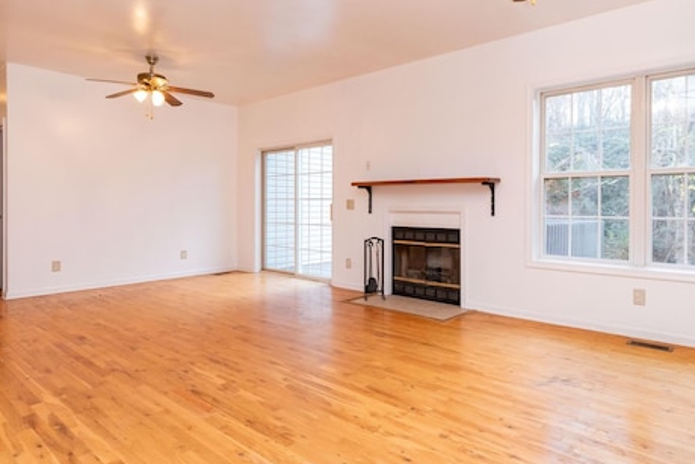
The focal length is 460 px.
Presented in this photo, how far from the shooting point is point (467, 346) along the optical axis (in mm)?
3541

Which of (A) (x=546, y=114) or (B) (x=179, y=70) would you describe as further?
(B) (x=179, y=70)

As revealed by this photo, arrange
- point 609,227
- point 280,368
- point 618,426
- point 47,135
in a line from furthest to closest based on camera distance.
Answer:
1. point 47,135
2. point 609,227
3. point 280,368
4. point 618,426

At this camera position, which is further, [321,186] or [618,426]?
[321,186]

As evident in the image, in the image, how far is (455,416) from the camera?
7.87ft

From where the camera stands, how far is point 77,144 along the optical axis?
19.6 ft

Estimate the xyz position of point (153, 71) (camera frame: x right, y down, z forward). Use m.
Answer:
(-2.25, -1.87, 5.46)

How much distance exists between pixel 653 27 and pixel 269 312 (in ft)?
13.9

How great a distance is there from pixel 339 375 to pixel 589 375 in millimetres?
1604

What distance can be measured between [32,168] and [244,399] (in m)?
4.66

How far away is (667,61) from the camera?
134 inches

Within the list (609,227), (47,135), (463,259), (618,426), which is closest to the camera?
(618,426)

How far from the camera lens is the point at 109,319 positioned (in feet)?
14.9

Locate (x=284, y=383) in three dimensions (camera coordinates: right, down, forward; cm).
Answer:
(-38, 93, 290)

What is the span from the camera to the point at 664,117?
356cm

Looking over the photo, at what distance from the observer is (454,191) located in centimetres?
481

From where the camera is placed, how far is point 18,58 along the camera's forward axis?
5.17m

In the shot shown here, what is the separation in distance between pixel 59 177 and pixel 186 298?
223cm

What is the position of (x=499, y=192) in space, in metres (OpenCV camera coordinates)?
(1.50, -0.39, 4.44)

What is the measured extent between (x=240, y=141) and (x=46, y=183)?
2.78 meters

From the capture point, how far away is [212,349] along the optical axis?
3.59 meters

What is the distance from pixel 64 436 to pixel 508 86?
4.24 meters

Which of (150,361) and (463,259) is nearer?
(150,361)
